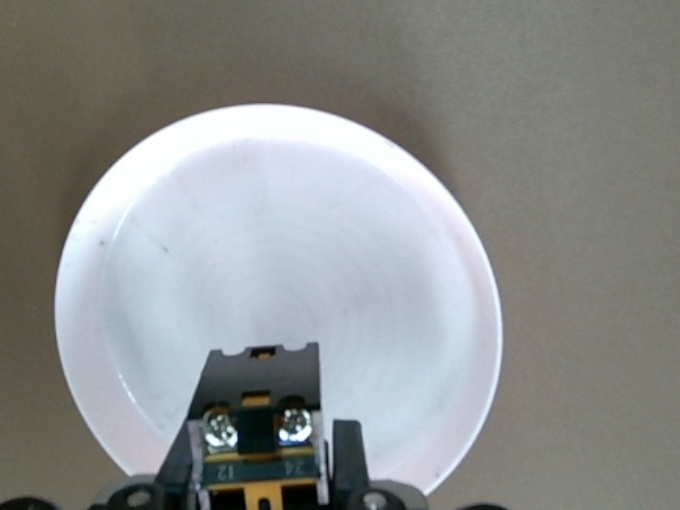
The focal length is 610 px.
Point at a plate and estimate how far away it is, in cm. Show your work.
Position in the image: (255, 224)
Opposite edges: (58, 279), (500, 307)
Apparent size = √((500 − 58)² + (307 − 279)²) = 443 px
Physical size ≈ 18.2 cm
Depth = focal length × physical size / apparent size = 610 × 18.2 / 443 = 25.1 cm
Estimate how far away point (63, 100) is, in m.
0.259
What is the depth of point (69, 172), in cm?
26.5
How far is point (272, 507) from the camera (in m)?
0.138
